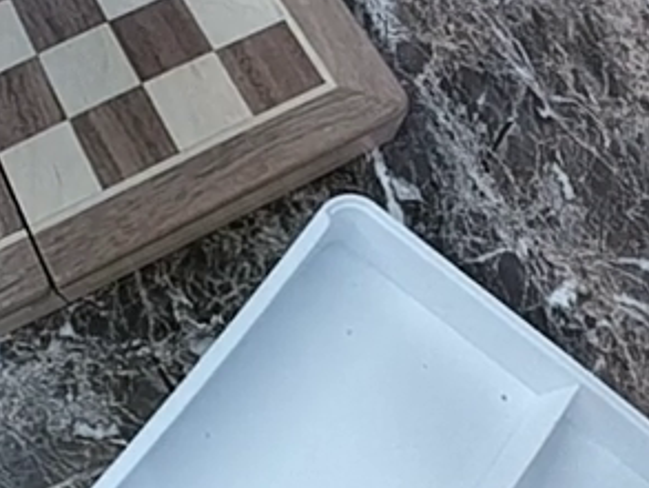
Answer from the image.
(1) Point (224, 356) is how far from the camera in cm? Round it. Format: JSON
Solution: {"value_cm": 24}
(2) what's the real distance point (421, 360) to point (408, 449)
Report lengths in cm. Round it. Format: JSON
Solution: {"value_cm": 3}
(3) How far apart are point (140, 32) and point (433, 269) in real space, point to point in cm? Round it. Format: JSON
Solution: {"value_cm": 14}
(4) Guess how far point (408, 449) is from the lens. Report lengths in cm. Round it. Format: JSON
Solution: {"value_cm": 26}
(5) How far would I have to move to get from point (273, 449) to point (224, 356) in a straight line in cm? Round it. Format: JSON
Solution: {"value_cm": 4}
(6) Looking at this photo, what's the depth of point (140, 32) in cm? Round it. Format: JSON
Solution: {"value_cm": 27}
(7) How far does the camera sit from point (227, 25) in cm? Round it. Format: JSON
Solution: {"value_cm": 27}
